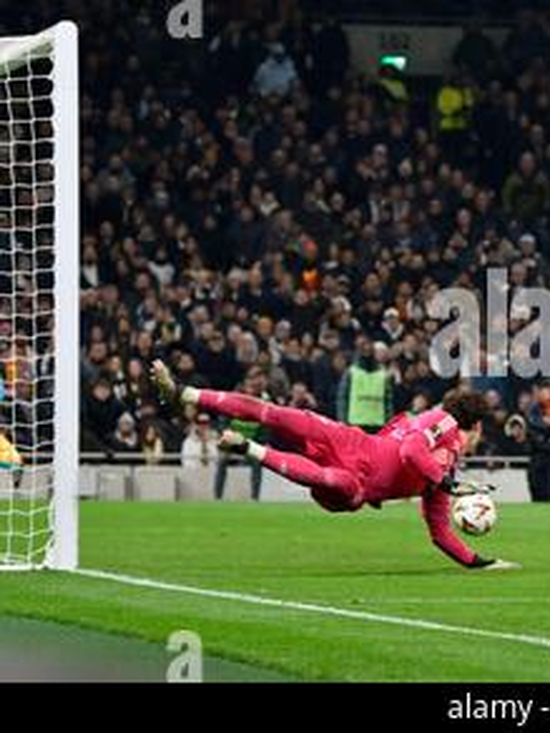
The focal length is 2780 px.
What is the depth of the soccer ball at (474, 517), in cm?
1706.2
